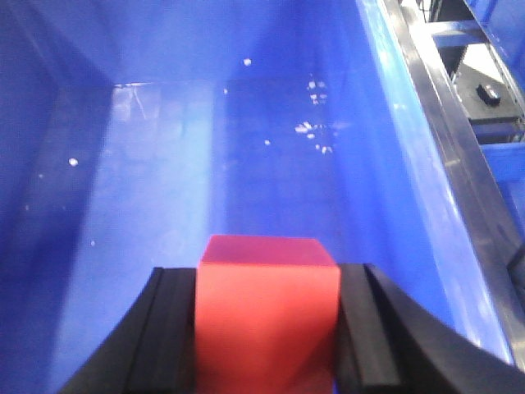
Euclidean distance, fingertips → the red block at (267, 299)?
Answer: Something like 3 centimeters.
